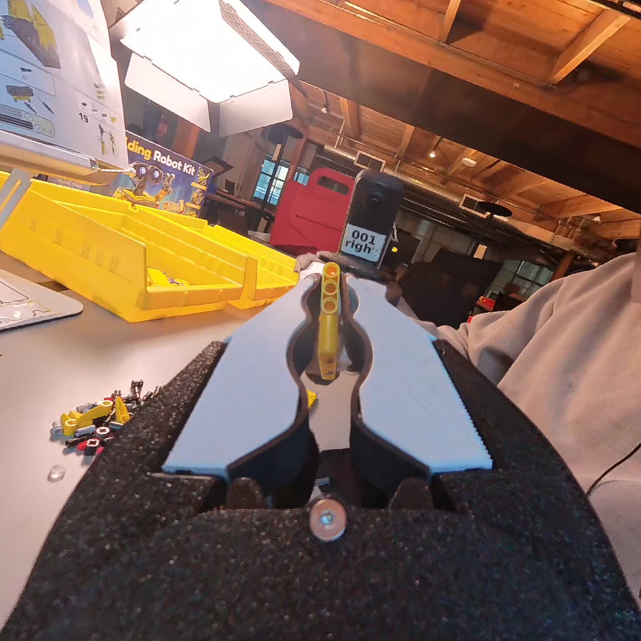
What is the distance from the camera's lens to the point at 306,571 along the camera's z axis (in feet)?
0.16

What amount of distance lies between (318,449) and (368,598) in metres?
0.28

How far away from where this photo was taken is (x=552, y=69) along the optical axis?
3209 mm

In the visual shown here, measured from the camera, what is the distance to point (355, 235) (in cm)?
31.3

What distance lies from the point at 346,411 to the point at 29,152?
0.40 metres

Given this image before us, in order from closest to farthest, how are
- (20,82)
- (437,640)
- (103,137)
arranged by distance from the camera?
(437,640) → (20,82) → (103,137)

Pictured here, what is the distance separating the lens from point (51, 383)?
0.912 feet

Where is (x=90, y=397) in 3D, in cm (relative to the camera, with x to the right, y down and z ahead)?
(-18.6, 6.2, 27.8)

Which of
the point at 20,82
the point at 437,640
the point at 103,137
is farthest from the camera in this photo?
the point at 103,137

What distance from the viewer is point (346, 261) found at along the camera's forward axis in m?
0.30

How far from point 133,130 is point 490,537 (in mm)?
799

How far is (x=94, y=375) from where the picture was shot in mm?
304

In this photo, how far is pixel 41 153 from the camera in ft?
0.99

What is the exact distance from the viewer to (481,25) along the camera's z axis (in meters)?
3.18

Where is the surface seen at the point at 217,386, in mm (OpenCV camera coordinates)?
(-25, 16, 83)

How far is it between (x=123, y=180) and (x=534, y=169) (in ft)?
14.74

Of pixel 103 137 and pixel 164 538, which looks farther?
pixel 103 137

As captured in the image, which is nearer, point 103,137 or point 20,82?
point 20,82

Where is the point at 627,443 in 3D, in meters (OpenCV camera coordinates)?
(0.223, 0.089, 0.228)

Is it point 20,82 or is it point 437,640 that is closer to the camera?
point 437,640

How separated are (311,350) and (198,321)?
1.405 feet

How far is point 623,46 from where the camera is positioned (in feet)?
9.05

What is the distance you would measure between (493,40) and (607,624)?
4712mm
